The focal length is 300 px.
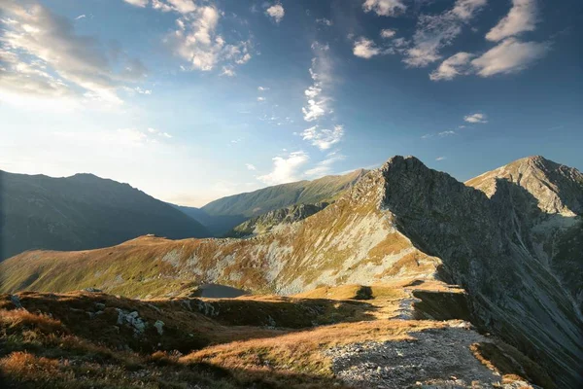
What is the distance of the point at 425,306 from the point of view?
6316 centimetres

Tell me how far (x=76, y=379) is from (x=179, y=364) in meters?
9.09

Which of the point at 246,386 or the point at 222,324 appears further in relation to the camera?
the point at 222,324

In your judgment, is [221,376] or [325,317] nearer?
[221,376]

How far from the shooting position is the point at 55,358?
14.0m

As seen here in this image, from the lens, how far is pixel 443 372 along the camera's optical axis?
2272 centimetres

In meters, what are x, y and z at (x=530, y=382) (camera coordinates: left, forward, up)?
(-18.27, 23.02, -14.40)

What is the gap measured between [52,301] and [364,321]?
38.9m

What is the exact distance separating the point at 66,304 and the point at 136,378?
17544 mm

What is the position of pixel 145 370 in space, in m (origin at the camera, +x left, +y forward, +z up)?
(7.62, 15.66, -9.14)

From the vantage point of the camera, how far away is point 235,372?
18.3 m

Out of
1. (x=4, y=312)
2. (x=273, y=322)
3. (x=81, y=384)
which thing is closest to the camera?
(x=81, y=384)

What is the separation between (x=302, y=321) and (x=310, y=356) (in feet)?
97.9

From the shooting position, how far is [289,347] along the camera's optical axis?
24.9 m

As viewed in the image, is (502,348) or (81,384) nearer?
(81,384)

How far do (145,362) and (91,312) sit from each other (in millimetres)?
12329

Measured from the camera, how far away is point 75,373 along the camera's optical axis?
11.5 meters

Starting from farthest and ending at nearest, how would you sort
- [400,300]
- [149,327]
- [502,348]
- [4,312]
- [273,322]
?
[400,300] > [273,322] > [502,348] > [149,327] > [4,312]

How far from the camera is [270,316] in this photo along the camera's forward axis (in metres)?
50.9

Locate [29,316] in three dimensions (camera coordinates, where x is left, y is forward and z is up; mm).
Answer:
(14872, 17062, -6925)

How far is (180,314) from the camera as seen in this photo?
120ft

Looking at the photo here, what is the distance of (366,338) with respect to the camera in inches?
1115

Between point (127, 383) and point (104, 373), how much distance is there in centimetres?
161
